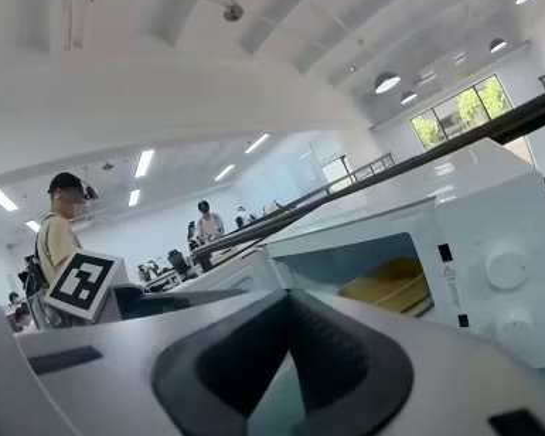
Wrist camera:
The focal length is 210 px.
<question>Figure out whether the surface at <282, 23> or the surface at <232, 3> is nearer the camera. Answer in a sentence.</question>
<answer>In the depth comparison of the surface at <232, 3> and the surface at <282, 23>, the closer one is the surface at <232, 3>.</answer>
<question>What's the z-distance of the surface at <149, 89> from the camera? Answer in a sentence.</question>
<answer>The camera is separated from the surface at <149, 89> by 6.5 feet.</answer>
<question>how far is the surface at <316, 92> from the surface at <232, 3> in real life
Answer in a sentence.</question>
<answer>The real-world distance between the surface at <232, 3> and the surface at <316, 92> is approximately 10.2 feet.</answer>
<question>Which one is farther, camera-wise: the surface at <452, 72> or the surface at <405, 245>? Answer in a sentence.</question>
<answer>As for the surface at <452, 72> and the surface at <405, 245>, the farther away is the surface at <452, 72>.</answer>
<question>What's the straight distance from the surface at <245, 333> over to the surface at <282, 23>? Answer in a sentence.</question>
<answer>Measured in 3D, the distance from the surface at <245, 333> to the surface at <282, 23> is 13.1 feet.</answer>
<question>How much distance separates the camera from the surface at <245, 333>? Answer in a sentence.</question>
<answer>In camera coordinates, the surface at <245, 333> has a depth of 0.3 feet.</answer>
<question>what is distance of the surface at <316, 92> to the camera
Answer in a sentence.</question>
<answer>The range from the camera to the surface at <316, 92> is 13.7 feet.</answer>
